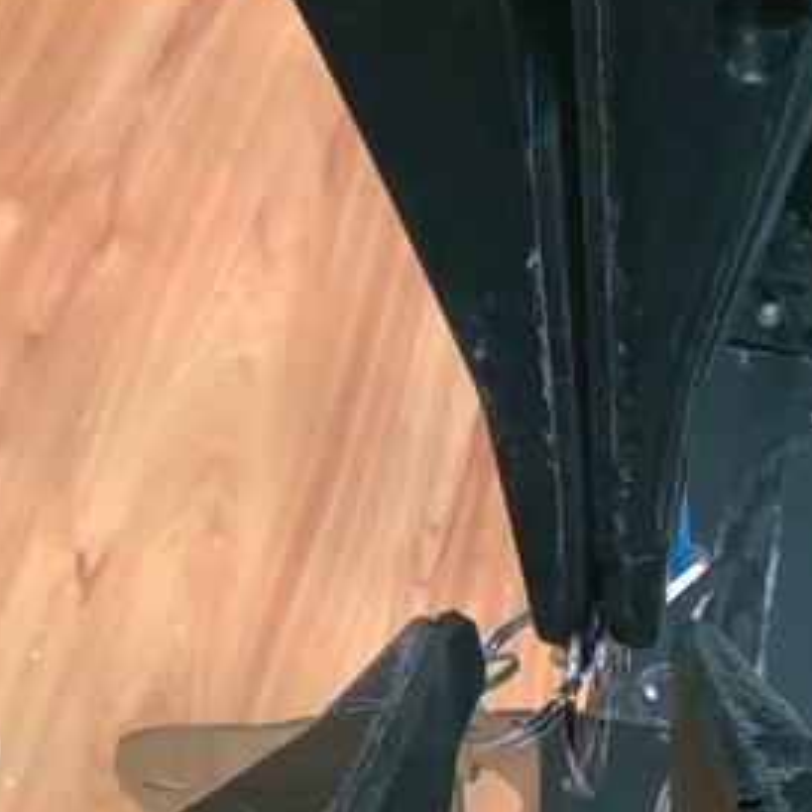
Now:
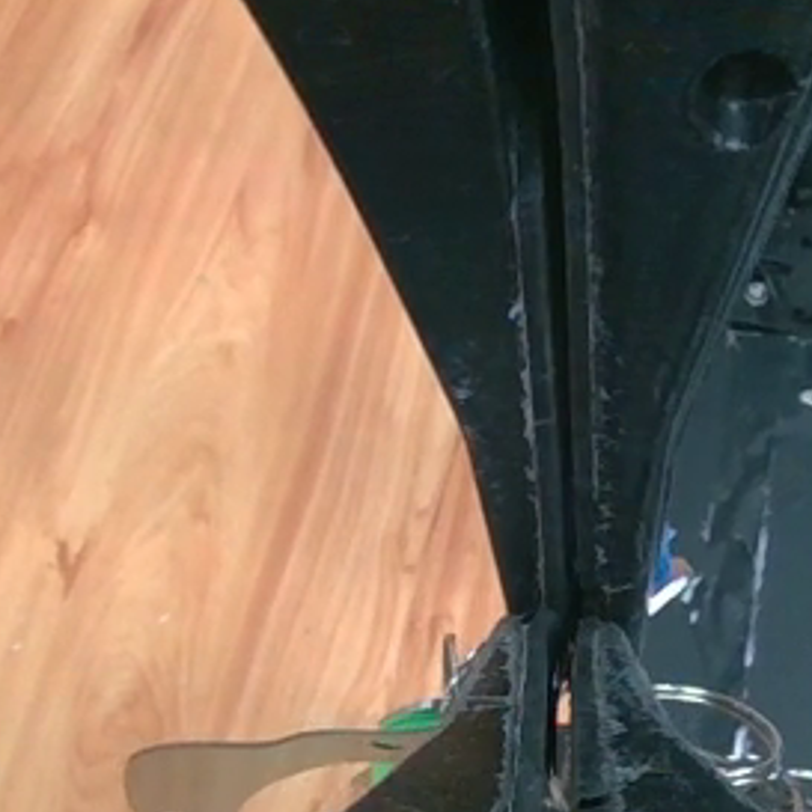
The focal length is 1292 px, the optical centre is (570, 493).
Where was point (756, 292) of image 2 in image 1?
[769, 312]
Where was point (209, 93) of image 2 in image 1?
[232, 112]
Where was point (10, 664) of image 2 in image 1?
[27, 672]
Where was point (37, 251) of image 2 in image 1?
[60, 266]
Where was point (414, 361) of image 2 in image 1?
[430, 378]
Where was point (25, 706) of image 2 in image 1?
[41, 714]
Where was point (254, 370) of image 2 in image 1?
[272, 385]
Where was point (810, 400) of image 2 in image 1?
out of view
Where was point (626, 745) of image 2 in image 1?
on the gripper
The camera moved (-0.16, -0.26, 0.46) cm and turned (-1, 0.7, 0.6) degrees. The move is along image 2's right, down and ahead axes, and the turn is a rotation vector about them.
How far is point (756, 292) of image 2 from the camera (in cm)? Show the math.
In image 1: (769, 312)
Lens distortion: small
Without the rotation = (769, 312) rotated by (1, -0.7, -0.6) degrees = (751, 287)
Disparity in x = 751 - 756 = -5 px, too small to triangulate
Depth by eye: about 57.1 cm
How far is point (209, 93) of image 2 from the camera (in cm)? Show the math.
In image 1: (232, 112)
Lens distortion: small
Without the rotation = (232, 112) rotated by (1, -0.7, -0.6) degrees = (209, 90)
Disparity in y = 90 - 93 = -3 px, too small to triangulate
Depth by eye: about 59.7 cm
